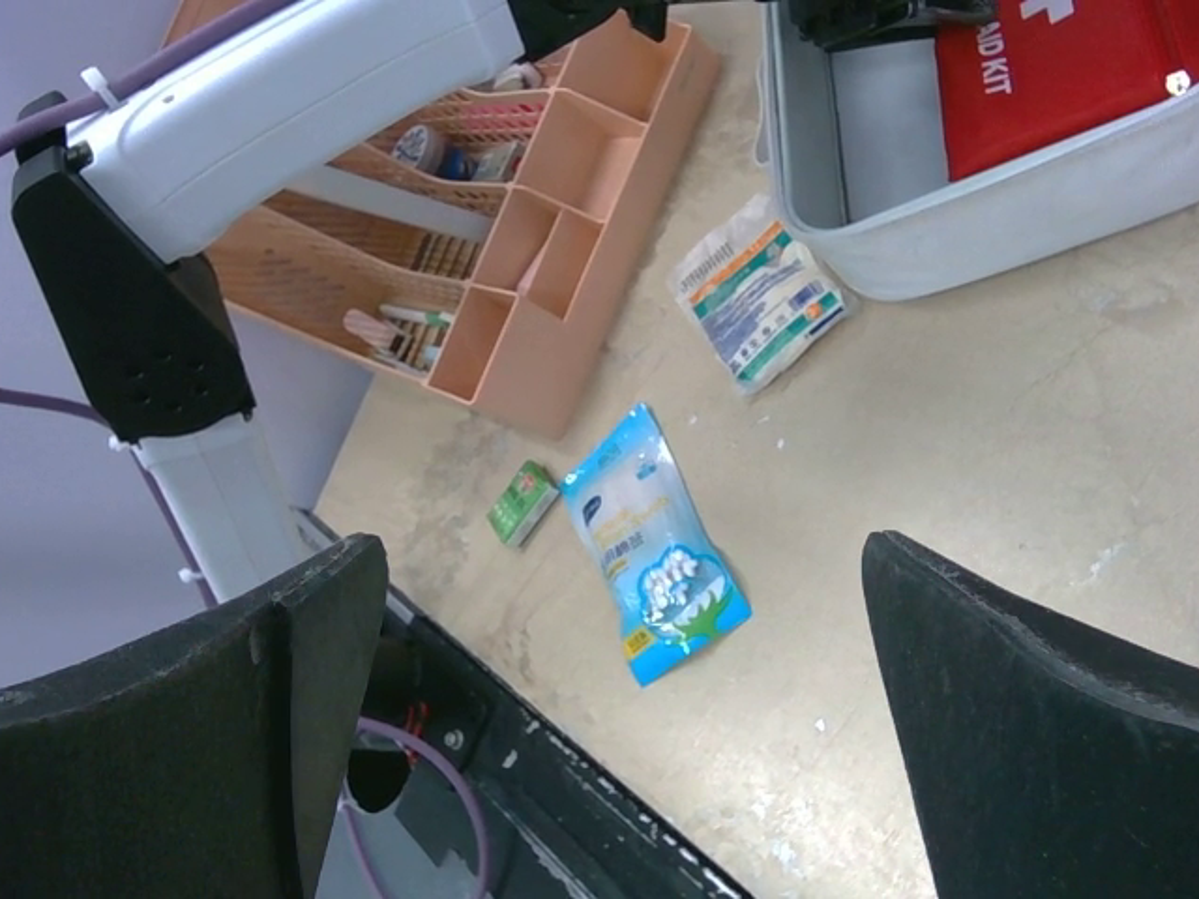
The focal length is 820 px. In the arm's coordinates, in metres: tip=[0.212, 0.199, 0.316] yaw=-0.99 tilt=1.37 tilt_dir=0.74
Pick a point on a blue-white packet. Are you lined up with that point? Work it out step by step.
Blue-white packet: pixel (636, 519)
Spot straight below the gripper: (1051, 707)
Offset right in the image: about -0.225 m
Offset up in the image: about 0.137 m
Image right, in the arm's axes = (cos(yaw), sin(yaw)) = (cos(-0.99), sin(-0.99)) = (0.549, -0.836)
Image up, in the arm's axes = (-sin(yaw), cos(yaw)) = (0.836, 0.549)
Move = offset right * image right + offset up * image up = -0.225 * (0.549, -0.836) + 0.137 * (0.836, 0.549) = (-0.009, 0.263) m
New position = tip + move = (0.212, 0.199) + (-0.009, 0.263) = (0.203, 0.462) m
Length of the move = sqrt((-0.009)^2 + 0.263^2) = 0.263 m
Lined up (within 0.02 m)? 0.263 >= 0.02, so no
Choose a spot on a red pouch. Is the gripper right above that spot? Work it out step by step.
Red pouch: pixel (1070, 64)
Spot straight below the gripper: (1051, 707)
Offset right in the image: about 0.081 m
Offset up in the image: about 0.311 m
Image right, in the arm's axes = (cos(yaw), sin(yaw)) = (cos(-0.99), sin(-0.99)) = (0.549, -0.836)
Image up, in the arm's axes = (-sin(yaw), cos(yaw)) = (0.836, 0.549)
Move = offset right * image right + offset up * image up = 0.081 * (0.549, -0.836) + 0.311 * (0.836, 0.549) = (0.304, 0.103) m
New position = tip + move = (0.212, 0.199) + (0.304, 0.103) = (0.516, 0.302) m
Length of the move = sqrt(0.304^2 + 0.103^2) = 0.321 m
Lined up (within 0.02 m)? 0.321 >= 0.02, so no
